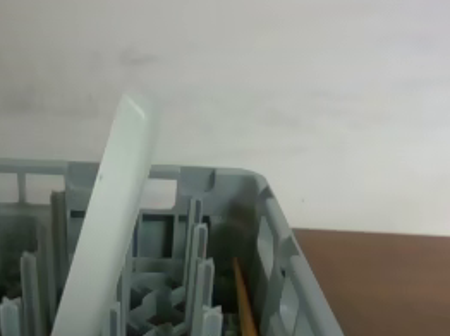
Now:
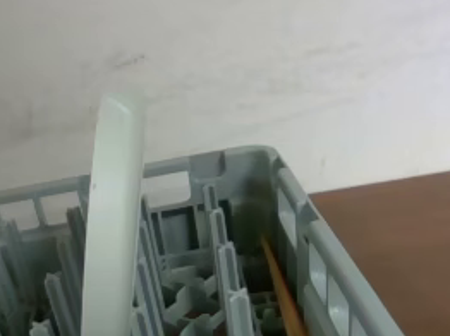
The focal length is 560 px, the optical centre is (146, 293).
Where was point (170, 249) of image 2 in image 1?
[144, 253]
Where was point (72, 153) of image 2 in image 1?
[65, 137]
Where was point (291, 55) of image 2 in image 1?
[295, 92]
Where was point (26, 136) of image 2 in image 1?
[21, 109]
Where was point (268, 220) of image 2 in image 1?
[245, 245]
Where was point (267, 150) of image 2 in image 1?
[257, 177]
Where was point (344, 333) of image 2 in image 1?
out of view
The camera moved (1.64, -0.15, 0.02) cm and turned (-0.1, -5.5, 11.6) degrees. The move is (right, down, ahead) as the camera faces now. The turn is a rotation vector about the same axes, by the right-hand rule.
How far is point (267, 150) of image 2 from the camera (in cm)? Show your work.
In image 1: (257, 177)
Lens distortion: small
With the camera's turn undone = (257, 177) rotated by (0.1, 5.5, -11.6) degrees = (287, 148)
Parallax in x = 287 - 267 = 20 px
Pixels from centre = 287 - 146 = 141 px
Depth = (focal length · move right - pixels from centre · move ahead) / parallax = (560 · 1.64 - 141 · 0.02) / 20 = (918.4 - 2.82) / 20 = 915.58 / 20 = 45.8 cm
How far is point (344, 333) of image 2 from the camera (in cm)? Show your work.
In image 1: out of view, so can't triangulate
Depth ≈ 28.8 cm
